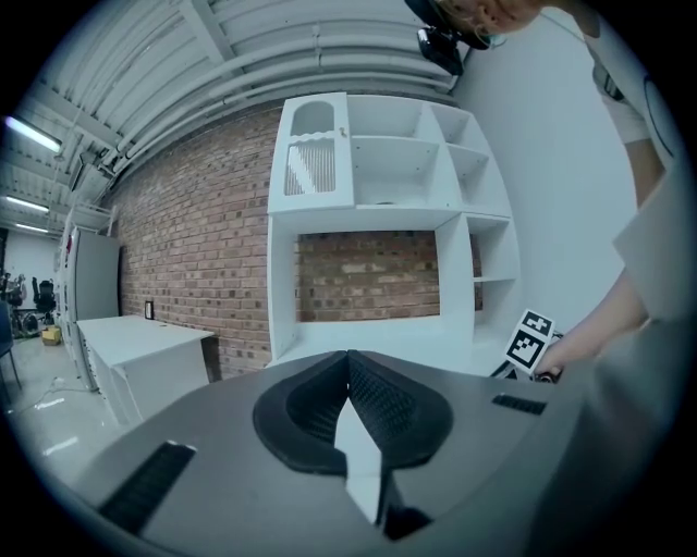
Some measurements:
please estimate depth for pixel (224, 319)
~32.7 inches.
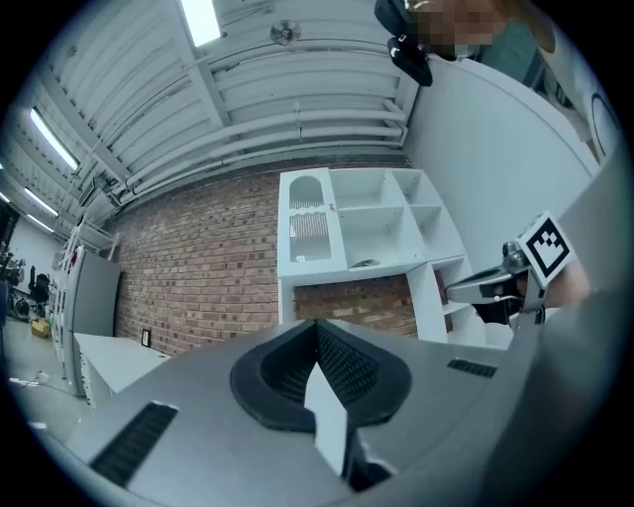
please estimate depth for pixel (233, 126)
~38.5 inches.
